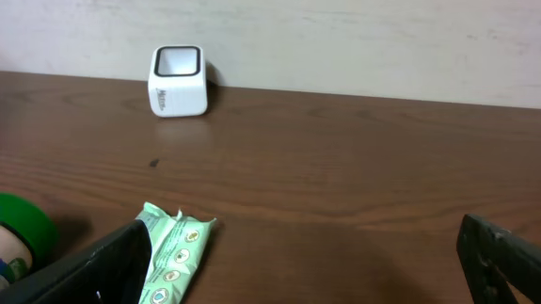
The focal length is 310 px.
### Suppose the picture is rotated 180 degrees. Which side of the gripper would the green packet near (179,233) then be on, right or left?
Right

### Starting at the jar near (28,229) and applying the offset to the green packet near (179,233) twice, on which side of the green packet near (179,233) do you land, right or left?
Right

### Which side should I shove the jar near (28,229) from, right or left, so it slides out of the frame across the more distant side edge?
Left

